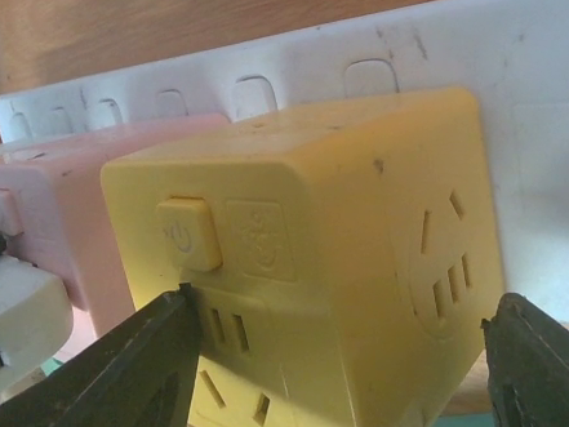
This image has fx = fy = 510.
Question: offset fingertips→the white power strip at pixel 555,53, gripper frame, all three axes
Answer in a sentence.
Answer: The hand-frame displacement from the fingertips to the white power strip at pixel 555,53 is 4 cm right, 4 cm up and 3 cm forward.

